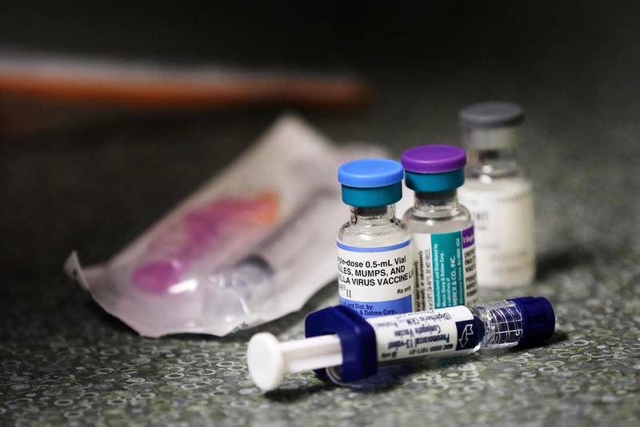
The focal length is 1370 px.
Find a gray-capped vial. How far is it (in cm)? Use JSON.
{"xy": [498, 194], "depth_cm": 35.0}
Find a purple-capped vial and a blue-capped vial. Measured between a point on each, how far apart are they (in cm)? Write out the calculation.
Purple-capped vial: at (440, 228), depth ≈ 32.7 cm
Blue-capped vial: at (374, 241), depth ≈ 31.5 cm
Gap across the image ≈ 1.7 cm
Depth gap = 32.7 - 31.5 = 1.2 cm
Total distance = sqrt(gap across the image^2 + depth gap^2) = sqrt(1.7^2 + 1.2^2) = 2.1 cm
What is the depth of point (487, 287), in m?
0.360
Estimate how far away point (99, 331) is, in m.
0.346
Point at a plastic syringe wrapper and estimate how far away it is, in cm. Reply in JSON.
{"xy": [233, 243], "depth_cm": 38.1}
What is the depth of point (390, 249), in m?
0.312
